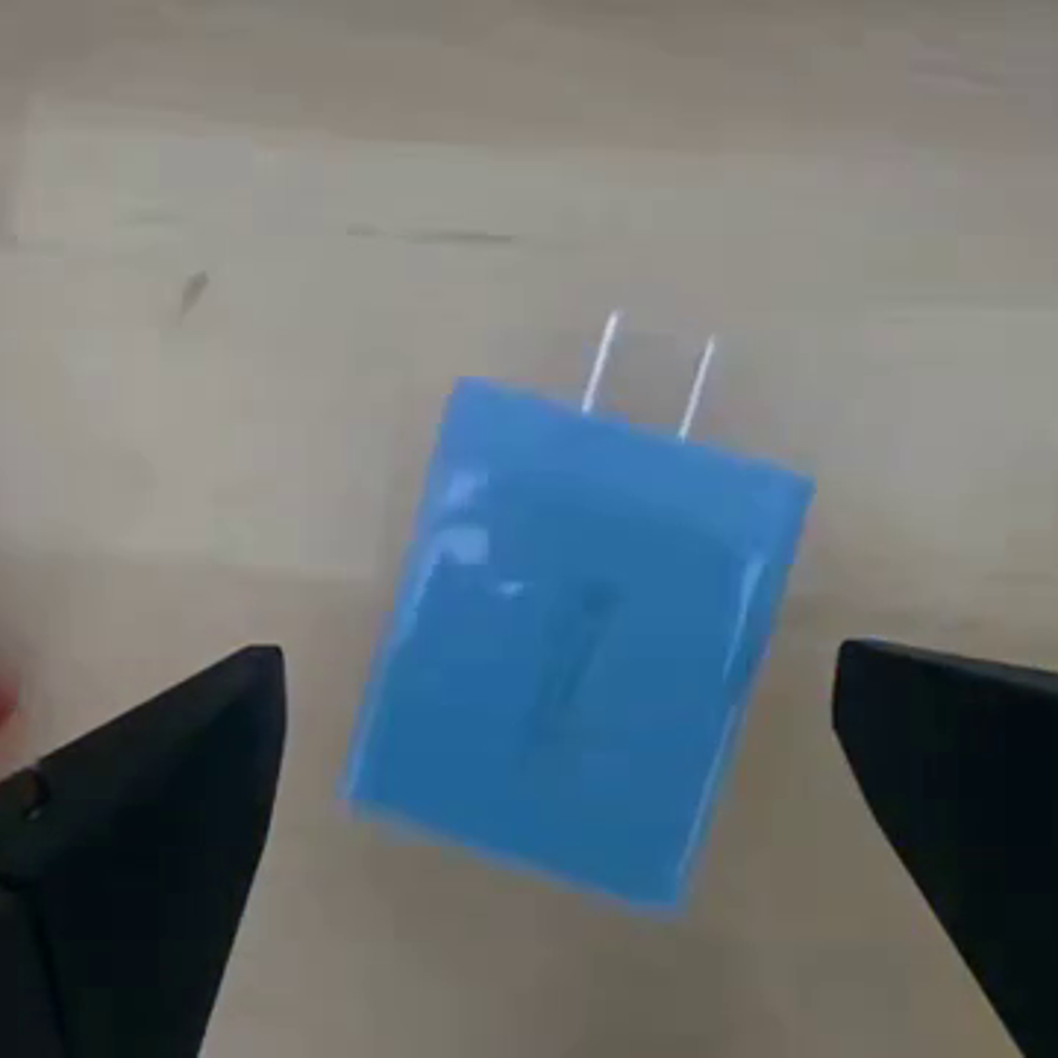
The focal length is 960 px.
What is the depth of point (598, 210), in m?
0.141
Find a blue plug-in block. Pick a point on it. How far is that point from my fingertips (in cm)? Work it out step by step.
Where the fingertips would meet: at (574, 688), depth ≈ 10.9 cm
Blue plug-in block: at (577, 683), depth ≈ 11.0 cm
Ahead = object depth - fingertip depth = 11.0 - 10.9 = 0.1 cm
Right of the fingertips ≈ 0.0 cm
Down from the fingertips ≈ 0.0 cm
Straight-line distance = sqrt(ahead^2 + right^2 + down^2) = sqrt(0.1^2 + 0.0^2 + 0.0^2) = 0.1 cm
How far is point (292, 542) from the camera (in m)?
0.145
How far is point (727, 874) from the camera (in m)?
0.136
